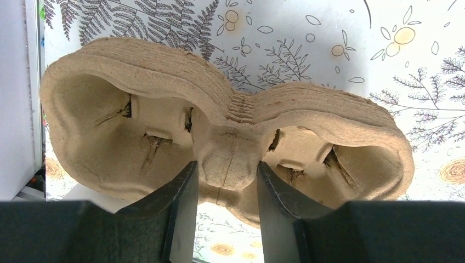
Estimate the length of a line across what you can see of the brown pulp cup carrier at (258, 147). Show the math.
Actual span ≈ 20.3 cm
Edge pixels: (41, 99), (410, 182)
Span in the image = √((410 - 41)² + (182 - 99)²) = 378 px
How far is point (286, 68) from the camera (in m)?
0.178
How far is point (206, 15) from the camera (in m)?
0.161
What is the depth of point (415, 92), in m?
0.180
